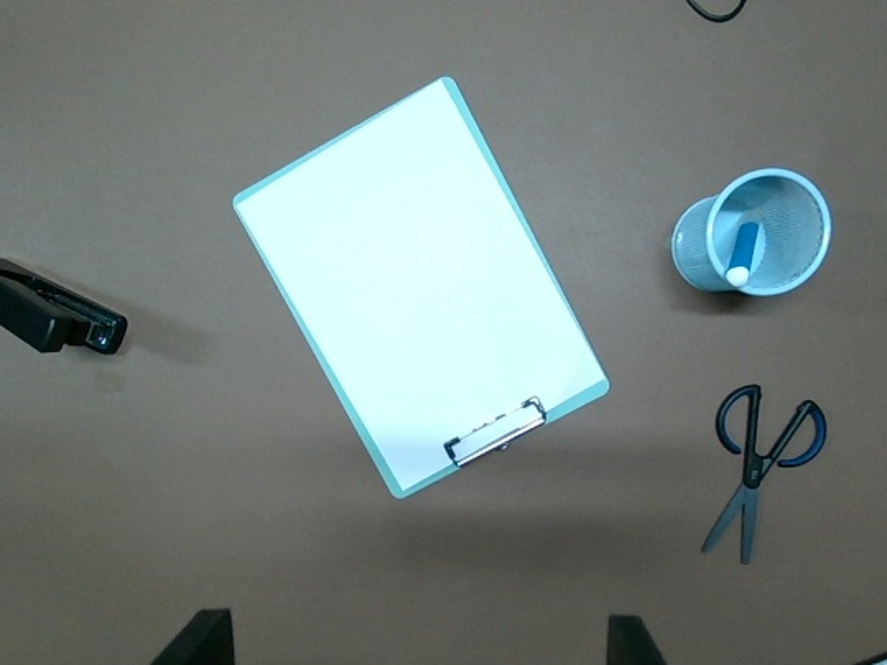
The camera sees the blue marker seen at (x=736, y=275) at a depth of 0.44m.
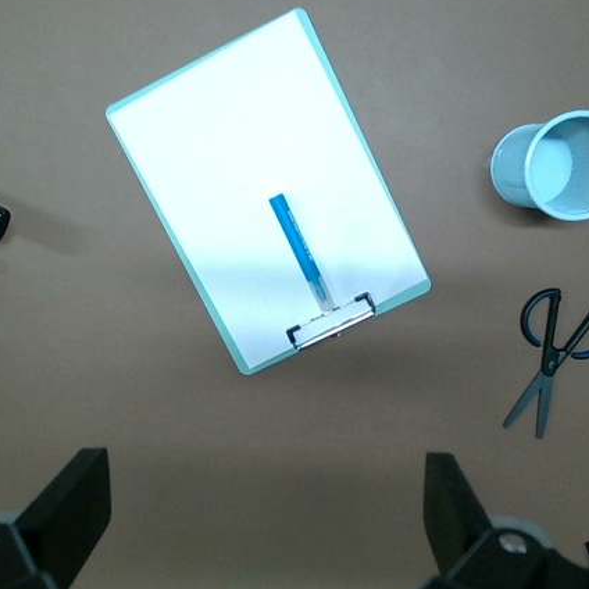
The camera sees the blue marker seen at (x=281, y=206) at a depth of 0.54m.
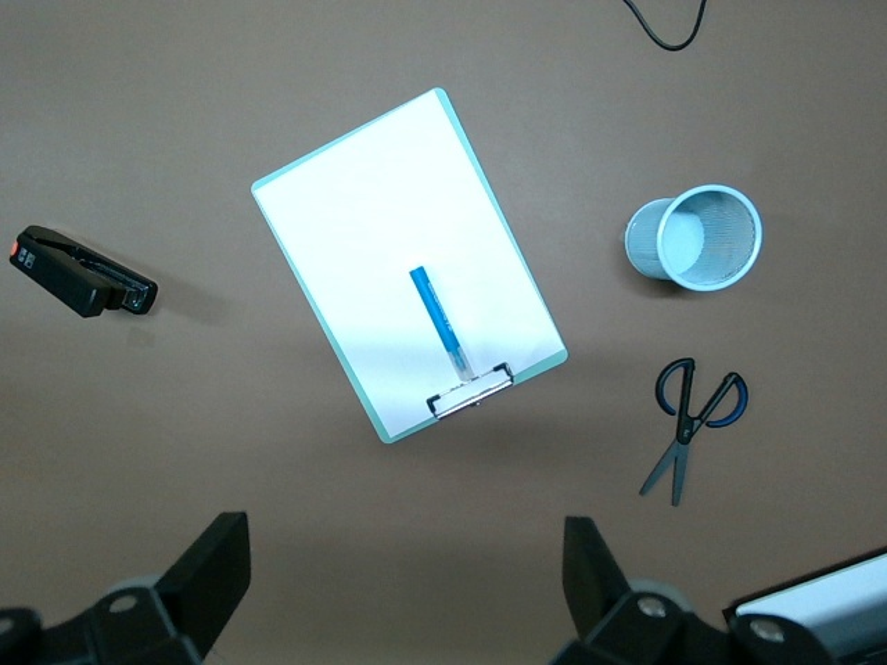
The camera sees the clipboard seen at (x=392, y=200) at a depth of 0.55m.
